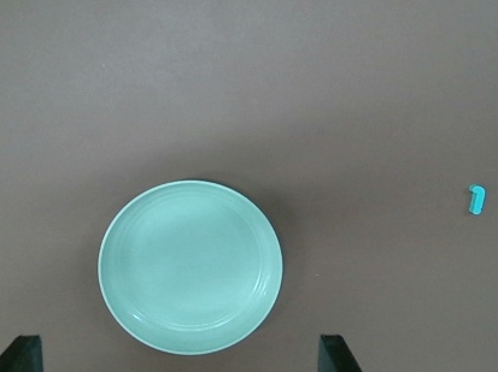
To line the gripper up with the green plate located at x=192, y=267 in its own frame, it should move 0.011 m to the left and 0.080 m down.
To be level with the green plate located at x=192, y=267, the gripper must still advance 0.355 m.
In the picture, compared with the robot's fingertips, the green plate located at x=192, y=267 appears higher.
